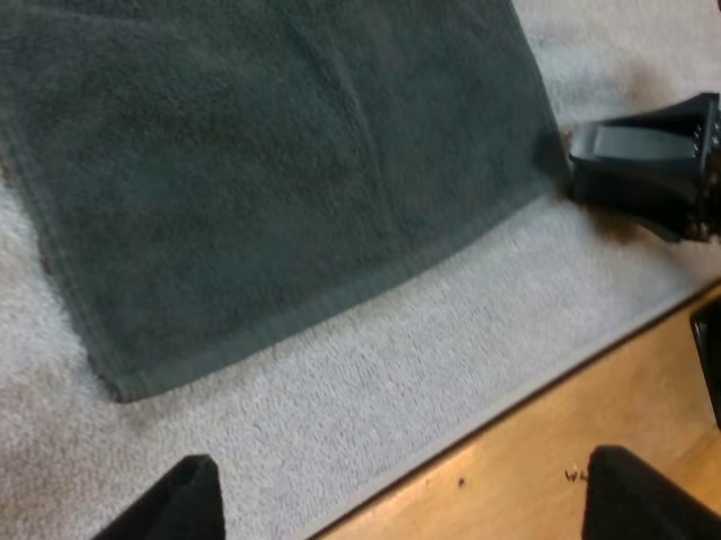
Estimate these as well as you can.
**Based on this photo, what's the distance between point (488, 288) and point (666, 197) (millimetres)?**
114

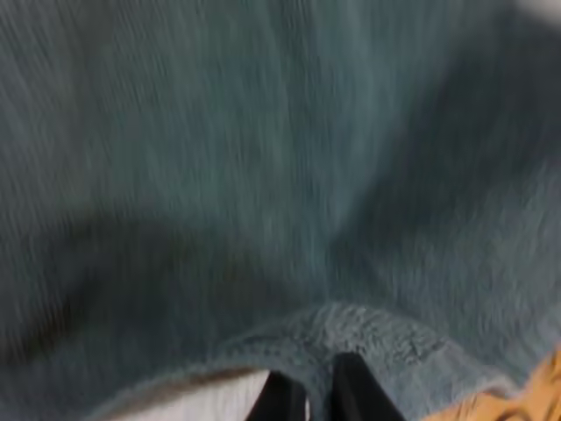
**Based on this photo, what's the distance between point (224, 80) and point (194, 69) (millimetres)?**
8

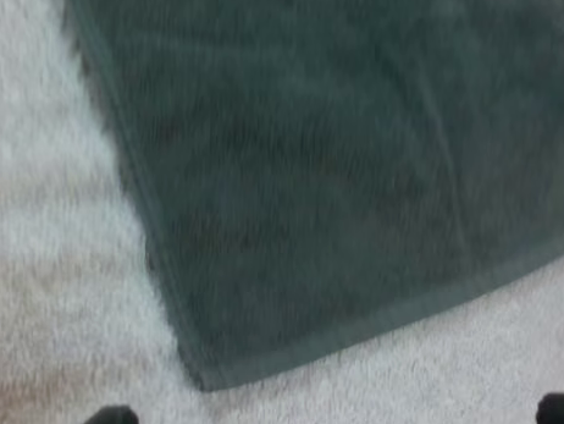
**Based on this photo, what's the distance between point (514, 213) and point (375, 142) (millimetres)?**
89

